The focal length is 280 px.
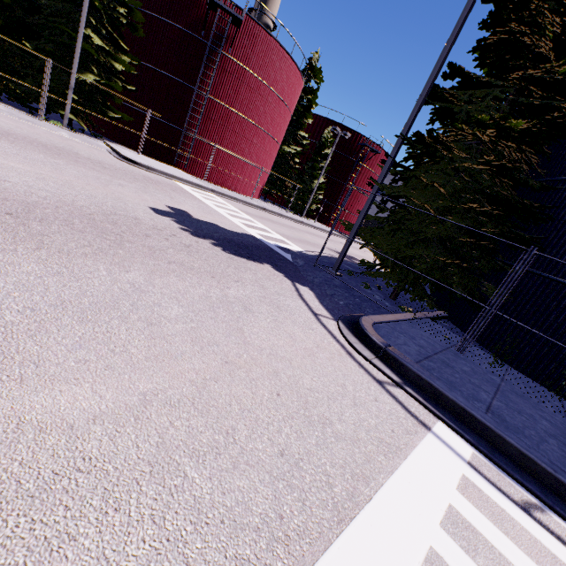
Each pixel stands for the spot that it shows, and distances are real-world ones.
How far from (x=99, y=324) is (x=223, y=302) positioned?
206cm

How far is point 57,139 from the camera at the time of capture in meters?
13.2

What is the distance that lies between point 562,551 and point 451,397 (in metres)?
1.92

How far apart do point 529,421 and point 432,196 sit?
6743 mm

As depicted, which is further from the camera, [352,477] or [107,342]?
[107,342]

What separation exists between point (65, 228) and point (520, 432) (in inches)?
330

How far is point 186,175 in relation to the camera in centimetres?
2025

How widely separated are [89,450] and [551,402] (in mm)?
9204

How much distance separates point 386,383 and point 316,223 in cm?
3236

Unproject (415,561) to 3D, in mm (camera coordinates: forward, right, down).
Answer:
(2229, 1041, 2190)

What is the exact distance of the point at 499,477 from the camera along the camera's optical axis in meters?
3.68

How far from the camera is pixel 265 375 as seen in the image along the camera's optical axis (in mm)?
3582

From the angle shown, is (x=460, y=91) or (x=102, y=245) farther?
(x=460, y=91)

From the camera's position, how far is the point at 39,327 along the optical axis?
278 cm

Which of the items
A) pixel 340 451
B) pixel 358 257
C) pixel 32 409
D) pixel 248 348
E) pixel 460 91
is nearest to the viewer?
pixel 32 409

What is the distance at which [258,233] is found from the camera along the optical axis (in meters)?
12.6

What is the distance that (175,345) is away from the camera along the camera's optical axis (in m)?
3.39

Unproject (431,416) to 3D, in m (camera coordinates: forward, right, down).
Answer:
(4.37, 2.29, 2.06)

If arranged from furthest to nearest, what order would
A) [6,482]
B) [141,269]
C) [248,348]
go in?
[141,269], [248,348], [6,482]

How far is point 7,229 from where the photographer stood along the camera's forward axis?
13.7 ft

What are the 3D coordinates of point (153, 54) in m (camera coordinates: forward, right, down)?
(20.69, -9.47, -16.71)

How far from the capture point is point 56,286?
3469 millimetres

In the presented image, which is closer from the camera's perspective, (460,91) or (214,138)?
(460,91)
